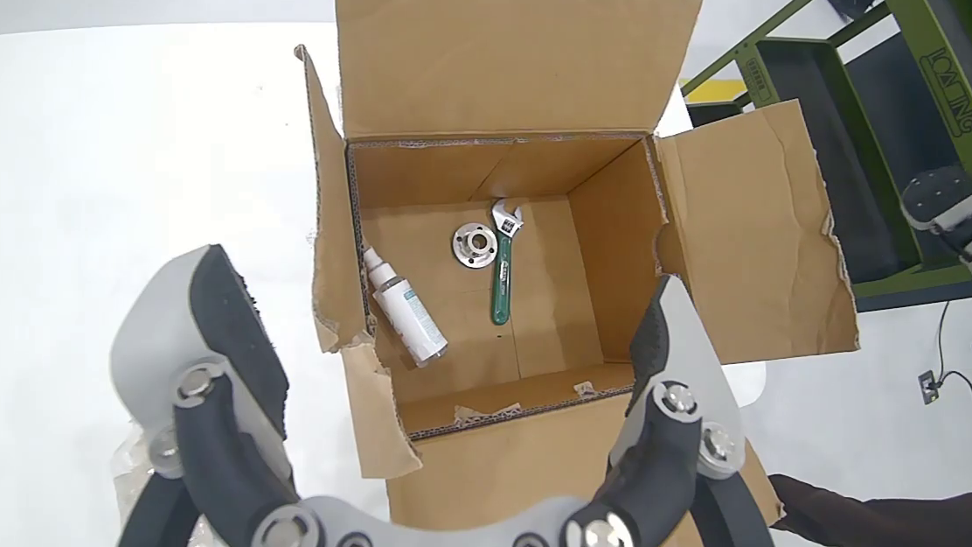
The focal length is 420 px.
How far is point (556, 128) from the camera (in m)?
0.33
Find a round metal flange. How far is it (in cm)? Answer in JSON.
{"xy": [475, 244], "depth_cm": 43.5}
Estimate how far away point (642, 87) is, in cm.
32.0
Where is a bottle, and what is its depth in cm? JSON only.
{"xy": [410, 318], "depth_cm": 35.9}
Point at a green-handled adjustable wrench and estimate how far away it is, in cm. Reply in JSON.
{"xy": [507, 221], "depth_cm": 43.9}
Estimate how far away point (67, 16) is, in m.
0.90
